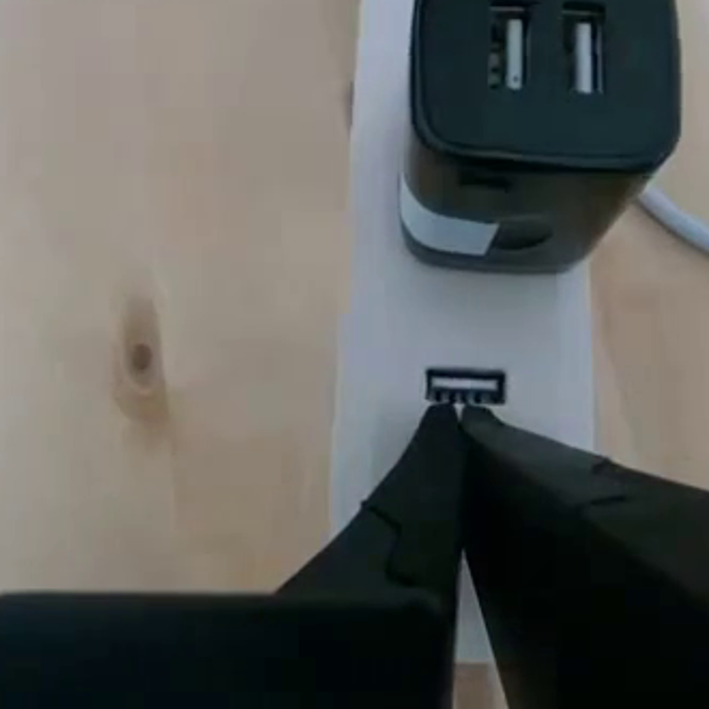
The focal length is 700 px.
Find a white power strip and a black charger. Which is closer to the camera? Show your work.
White power strip: at (460, 396), depth ≈ 11.3 cm
Black charger: at (540, 87), depth ≈ 8.4 cm
Compare the depths: 8.4 < 11.3
Closer: black charger
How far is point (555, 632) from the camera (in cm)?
6.6
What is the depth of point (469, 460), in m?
0.092
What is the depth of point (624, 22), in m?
0.086
